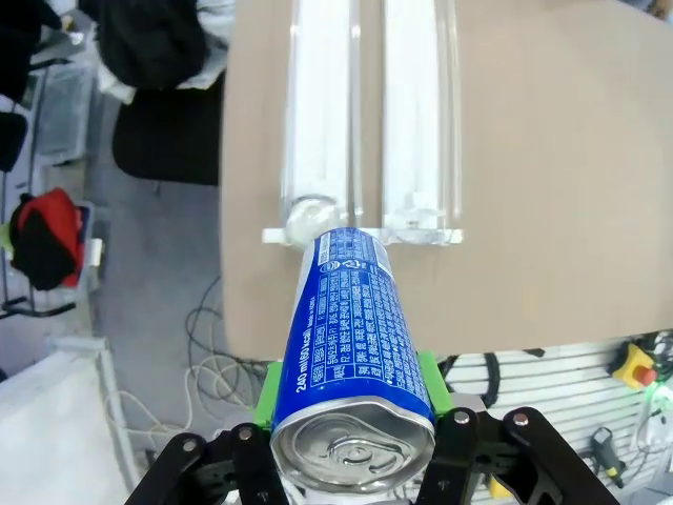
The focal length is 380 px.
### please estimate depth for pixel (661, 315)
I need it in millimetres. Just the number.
489

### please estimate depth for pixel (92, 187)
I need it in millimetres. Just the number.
1371

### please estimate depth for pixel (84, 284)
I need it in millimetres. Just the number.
1278

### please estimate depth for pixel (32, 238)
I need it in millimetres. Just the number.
1091

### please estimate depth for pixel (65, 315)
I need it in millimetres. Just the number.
1425

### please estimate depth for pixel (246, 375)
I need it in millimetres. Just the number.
1441

